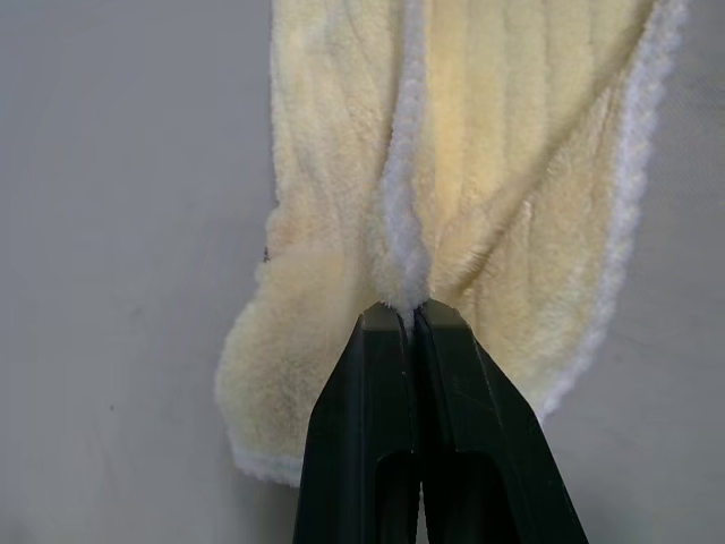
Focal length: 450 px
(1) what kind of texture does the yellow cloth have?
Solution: soft and fuzzy, with ribbed lines
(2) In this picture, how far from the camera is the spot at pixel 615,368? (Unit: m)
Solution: about 0.110 m
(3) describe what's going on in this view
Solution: a dark gripper reaches in from the bottom and pinches the edge of a pale yellow, fuzzy cloth with white trim. the cloth is folded and bunched up on a plain grey surface, and nothing else is around it.
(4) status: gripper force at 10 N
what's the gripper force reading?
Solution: 10 N
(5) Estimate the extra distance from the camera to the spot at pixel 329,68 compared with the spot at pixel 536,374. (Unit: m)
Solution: about 0.053 m
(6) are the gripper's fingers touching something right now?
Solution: yes, the tips are pinching a bit of fabric.
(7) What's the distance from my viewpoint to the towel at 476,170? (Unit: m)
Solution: about 0.119 m
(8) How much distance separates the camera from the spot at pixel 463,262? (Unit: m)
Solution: about 0.107 m
